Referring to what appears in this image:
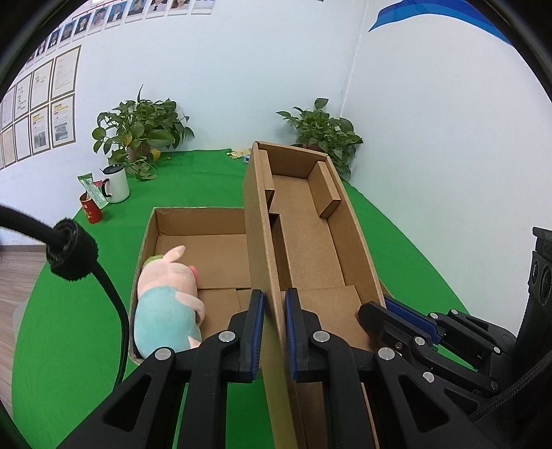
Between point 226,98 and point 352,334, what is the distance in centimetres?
113.6

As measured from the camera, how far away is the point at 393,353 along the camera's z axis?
0.06 metres

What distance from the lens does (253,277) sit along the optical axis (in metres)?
0.15

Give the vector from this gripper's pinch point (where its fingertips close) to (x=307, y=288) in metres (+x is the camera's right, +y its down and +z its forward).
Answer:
(0.025, 0.003, 0.032)

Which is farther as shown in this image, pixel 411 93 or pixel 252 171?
pixel 411 93

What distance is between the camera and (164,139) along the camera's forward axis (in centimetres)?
69.4

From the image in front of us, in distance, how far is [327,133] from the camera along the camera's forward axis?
908 mm

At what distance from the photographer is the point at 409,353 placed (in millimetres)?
95

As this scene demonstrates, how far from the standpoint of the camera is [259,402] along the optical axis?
0.836ft

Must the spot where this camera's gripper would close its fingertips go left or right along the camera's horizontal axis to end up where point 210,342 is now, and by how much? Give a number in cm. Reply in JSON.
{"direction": "left", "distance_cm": 2.6}

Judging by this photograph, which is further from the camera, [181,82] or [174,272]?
[181,82]

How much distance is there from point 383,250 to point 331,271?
1.808ft

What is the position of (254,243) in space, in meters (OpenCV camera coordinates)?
(-0.016, 0.002, 0.153)

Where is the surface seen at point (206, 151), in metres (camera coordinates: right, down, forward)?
(-0.388, -0.488, 1.050)

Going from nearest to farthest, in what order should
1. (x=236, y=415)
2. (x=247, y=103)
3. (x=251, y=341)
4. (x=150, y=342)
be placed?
(x=251, y=341), (x=150, y=342), (x=236, y=415), (x=247, y=103)

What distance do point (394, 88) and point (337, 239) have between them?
3.034 feet

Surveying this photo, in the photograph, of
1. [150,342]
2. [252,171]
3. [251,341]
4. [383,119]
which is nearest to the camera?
[251,341]

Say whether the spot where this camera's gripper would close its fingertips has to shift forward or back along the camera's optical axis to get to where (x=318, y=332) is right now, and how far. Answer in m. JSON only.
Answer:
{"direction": "back", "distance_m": 0.048}

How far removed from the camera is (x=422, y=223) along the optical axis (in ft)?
2.12

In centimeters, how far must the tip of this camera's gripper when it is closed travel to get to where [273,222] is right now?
8.2

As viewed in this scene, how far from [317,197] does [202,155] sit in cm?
96.3

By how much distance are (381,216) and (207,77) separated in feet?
3.48

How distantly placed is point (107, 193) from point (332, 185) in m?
0.66

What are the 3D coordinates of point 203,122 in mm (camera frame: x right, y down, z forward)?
(-386, -616, 941)

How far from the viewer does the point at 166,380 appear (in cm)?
5.3

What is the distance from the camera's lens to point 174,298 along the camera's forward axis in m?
0.26

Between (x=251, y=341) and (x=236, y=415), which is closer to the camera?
(x=251, y=341)
